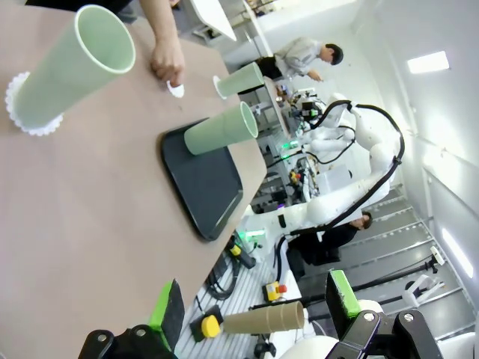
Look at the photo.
Compute the real length of the placed cup at [233, 126].
A: 0.28 meters
B: 0.17 meters
Answer: B
Please check if the placed cup at [233, 126]'s width goes beyond 0.037 meters.
A: No
B: Yes
Answer: B
Range to the placed cup at [233, 126]?
A: 1.68 meters
B: 0.98 meters
C: 2.89 meters
D: 0.57 meters
Answer: D
